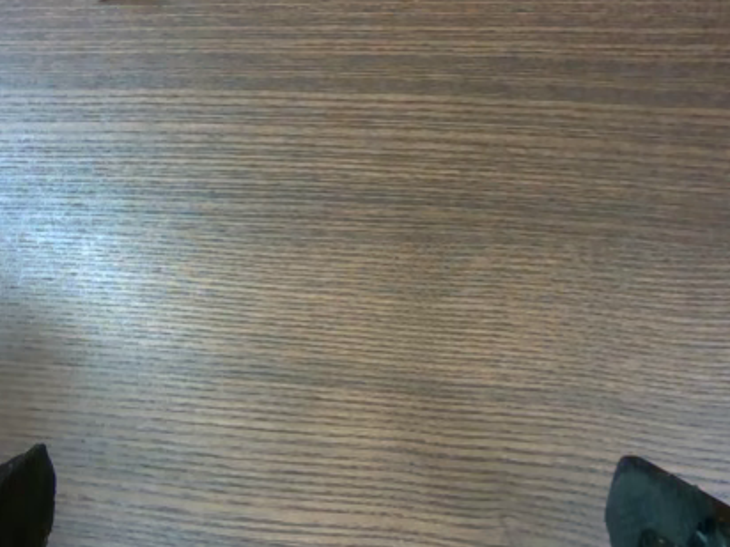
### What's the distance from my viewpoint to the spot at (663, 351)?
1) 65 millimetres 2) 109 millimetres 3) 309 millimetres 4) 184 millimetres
4

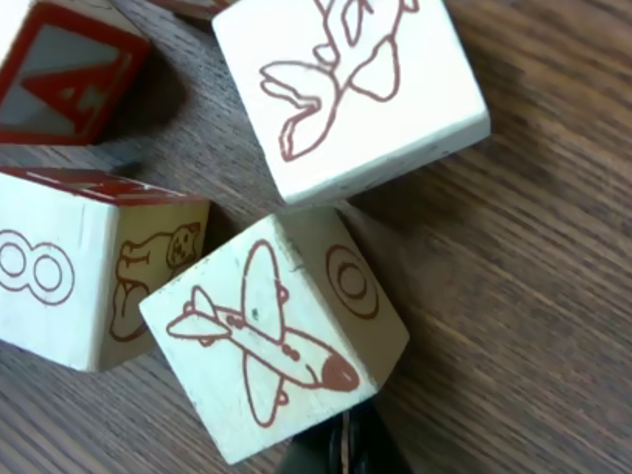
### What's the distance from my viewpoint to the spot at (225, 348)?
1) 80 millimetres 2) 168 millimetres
1

